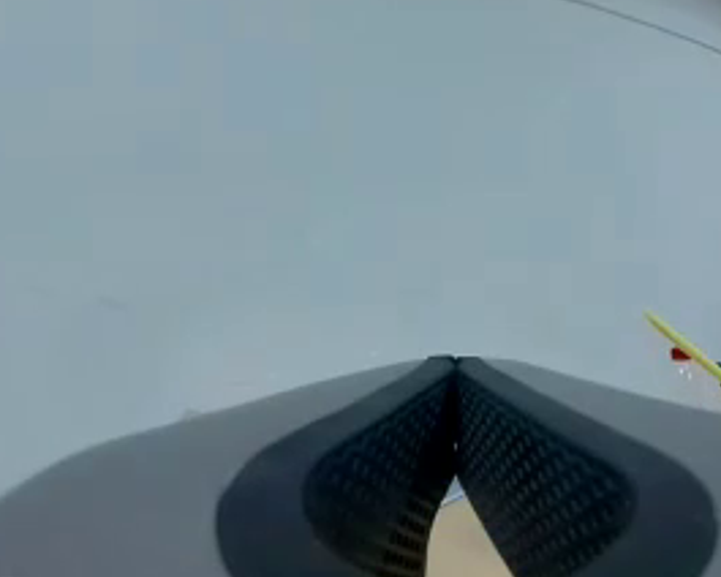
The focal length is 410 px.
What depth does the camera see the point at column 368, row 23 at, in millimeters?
I'd say 995 mm.

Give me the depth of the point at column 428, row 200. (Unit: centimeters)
103.5 cm, roughly.

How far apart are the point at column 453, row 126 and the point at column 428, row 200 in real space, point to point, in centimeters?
Around 22.4 cm.

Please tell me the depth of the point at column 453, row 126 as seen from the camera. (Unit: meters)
About 1.035 m.

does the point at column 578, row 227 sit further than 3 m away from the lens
no

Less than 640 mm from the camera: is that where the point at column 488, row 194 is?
no

